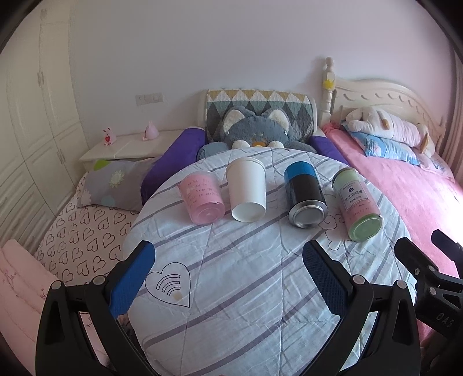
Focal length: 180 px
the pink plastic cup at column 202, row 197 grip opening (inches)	2.3
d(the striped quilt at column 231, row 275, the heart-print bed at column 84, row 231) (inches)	39.7
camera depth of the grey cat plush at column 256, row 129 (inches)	34.8
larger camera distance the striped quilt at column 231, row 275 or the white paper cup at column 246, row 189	white paper cup
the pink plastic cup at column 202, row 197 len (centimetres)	8.5
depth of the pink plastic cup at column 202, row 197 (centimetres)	25.7
